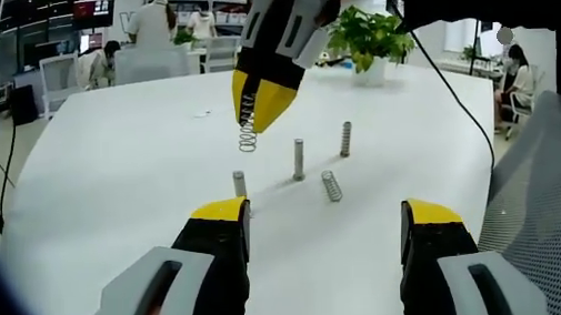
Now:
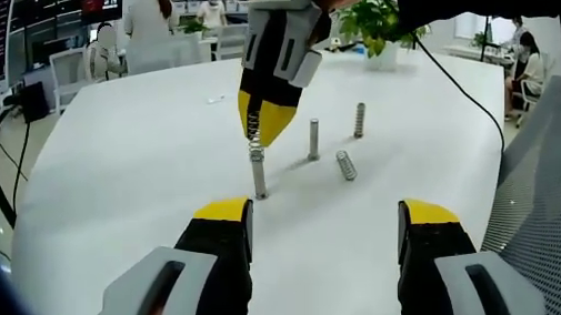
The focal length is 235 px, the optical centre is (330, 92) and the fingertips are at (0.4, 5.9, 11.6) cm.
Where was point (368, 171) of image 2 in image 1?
[354, 191]
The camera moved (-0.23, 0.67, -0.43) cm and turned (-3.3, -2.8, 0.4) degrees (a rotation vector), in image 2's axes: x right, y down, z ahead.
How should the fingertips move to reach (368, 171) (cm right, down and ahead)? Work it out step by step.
Match in image 1: (354, 191)
Lens distortion: small
Corrected for the turn = (354, 191) rotated by (3.3, 2.8, -0.4) degrees = (366, 176)
Shift in y = 176 - 171 = 5 px, too small to triangulate
Depth ≈ 29.6 cm
Right of the camera ≈ 5.0 cm
Down from the camera ≈ 10.5 cm
From the fingertips = (right, down, depth) - fingertips = (5.0, 10.5, 29.6) - (0.4, 5.9, 11.6) = (4.6, 4.6, 18.0) cm
Would the fingertips close on that exact spot? no
